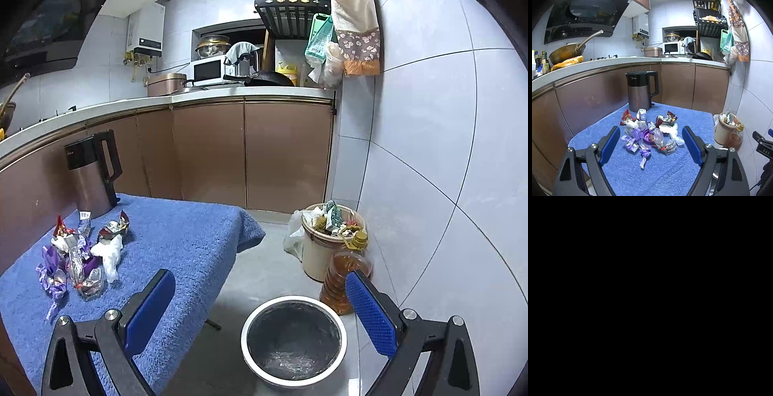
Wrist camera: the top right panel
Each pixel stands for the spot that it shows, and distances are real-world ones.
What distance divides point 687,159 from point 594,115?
0.51 metres

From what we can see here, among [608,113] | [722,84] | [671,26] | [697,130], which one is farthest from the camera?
[671,26]

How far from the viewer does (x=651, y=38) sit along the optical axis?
1546 mm

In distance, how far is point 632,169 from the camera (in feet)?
0.76

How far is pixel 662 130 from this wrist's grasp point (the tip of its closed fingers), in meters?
0.27

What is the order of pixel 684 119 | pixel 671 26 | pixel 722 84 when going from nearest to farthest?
pixel 684 119 < pixel 722 84 < pixel 671 26

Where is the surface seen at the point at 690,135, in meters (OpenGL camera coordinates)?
(0.043, -0.037, -0.088)

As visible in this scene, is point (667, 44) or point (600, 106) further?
point (667, 44)

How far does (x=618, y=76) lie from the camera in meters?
0.58

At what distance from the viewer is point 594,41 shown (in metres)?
0.78

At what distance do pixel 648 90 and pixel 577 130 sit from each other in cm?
48.1

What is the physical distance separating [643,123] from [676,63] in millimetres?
944

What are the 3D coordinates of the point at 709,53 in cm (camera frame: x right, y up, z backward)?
(94.9, 78.7, -114.2)

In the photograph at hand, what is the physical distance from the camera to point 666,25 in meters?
1.33

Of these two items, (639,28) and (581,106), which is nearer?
(581,106)

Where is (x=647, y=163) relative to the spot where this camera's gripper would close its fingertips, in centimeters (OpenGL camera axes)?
(-1.1, -16.9, -12.4)

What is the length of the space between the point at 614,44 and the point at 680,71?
0.98 meters

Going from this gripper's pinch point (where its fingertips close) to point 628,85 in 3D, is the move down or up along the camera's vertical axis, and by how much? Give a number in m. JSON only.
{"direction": "up", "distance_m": 0.131}

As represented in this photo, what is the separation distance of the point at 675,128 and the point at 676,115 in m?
0.16

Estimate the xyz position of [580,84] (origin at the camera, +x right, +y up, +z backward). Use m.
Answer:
(-0.351, 0.084, -0.359)

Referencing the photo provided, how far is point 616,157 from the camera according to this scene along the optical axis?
27.1 centimetres

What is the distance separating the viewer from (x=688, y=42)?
1099mm

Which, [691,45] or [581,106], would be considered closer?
[581,106]

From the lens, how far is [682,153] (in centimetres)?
28.0

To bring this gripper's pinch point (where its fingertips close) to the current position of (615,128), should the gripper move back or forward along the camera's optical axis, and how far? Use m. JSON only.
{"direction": "back", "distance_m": 0.028}

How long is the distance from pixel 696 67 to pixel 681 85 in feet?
0.98

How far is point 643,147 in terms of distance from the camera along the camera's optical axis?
0.29 m
